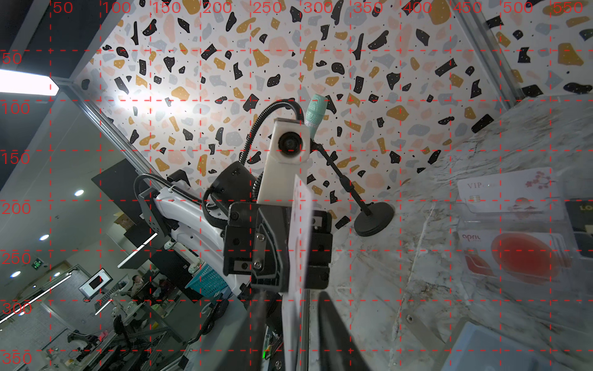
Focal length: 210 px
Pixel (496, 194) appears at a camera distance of 10 inches.
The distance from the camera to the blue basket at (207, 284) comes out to 36 inches.
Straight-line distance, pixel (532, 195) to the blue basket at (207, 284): 41 inches.
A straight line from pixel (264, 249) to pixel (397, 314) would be 12 inches long.
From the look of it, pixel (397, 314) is 13 inches from the camera.
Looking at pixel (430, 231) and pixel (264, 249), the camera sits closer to pixel (264, 249).
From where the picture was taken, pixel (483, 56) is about 22 inches away.
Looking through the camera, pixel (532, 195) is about 9 inches away.
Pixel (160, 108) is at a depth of 28 inches.
